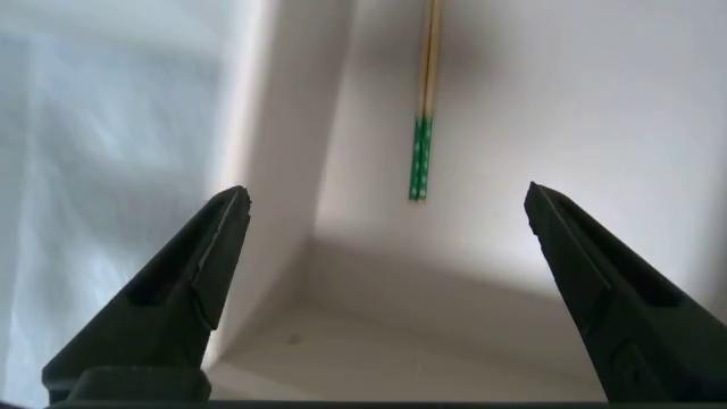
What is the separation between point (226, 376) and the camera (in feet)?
0.758

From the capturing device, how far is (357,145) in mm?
322

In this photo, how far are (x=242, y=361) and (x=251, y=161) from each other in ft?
0.449

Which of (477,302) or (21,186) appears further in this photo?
(21,186)

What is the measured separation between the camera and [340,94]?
0.313 meters

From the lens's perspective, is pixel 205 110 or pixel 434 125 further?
pixel 205 110

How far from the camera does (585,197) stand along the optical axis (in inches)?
11.31

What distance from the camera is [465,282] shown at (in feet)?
1.034

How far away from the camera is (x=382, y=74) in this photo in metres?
0.309

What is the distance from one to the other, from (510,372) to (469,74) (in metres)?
0.245

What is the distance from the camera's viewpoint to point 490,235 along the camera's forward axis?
1.008ft

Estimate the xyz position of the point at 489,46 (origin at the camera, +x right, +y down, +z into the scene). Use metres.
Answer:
(0.101, -0.126, 0.294)

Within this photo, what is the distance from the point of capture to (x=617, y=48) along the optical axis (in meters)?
0.276

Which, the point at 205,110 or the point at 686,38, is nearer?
the point at 686,38

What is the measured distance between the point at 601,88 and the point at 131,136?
34.83 inches

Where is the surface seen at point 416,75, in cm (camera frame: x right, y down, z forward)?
(4.5, -10.5, 30.5)

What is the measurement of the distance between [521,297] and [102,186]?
0.915 m

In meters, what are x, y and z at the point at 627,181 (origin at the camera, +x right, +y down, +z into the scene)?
(0.202, -0.017, 0.280)

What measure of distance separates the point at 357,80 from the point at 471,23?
102 millimetres

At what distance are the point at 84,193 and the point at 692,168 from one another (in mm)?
1067

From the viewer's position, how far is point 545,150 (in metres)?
0.292
